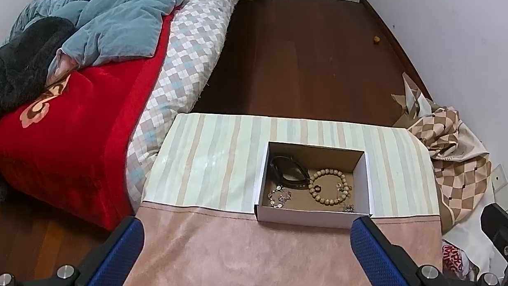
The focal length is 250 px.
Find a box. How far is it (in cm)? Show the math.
Location: (352, 164)
Opposite edges: (312, 226), (318, 146)
Size in pixels = √((318 - 312)² + (226 - 146)²) = 80 px
Physical size ≈ 13.3 cm
Depth = focal length · physical size / size in pixels = 250 · 13.3 / 80 = 41.6 cm
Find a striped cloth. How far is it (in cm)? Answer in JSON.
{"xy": [210, 159], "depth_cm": 49.2}
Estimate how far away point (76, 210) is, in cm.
59.7
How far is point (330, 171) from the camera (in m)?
0.453
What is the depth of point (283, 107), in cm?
118.6
